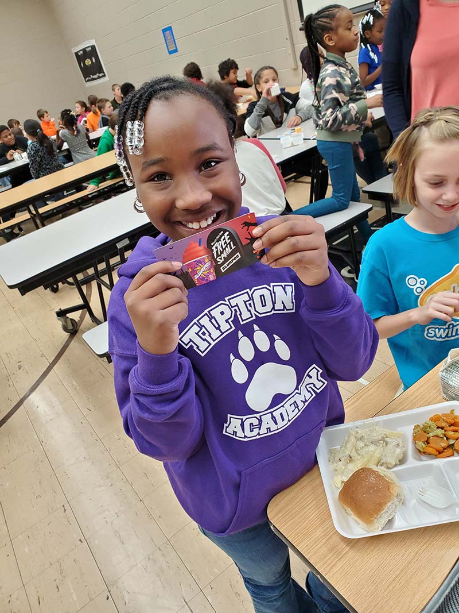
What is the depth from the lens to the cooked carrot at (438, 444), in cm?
81.6
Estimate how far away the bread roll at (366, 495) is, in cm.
74.4
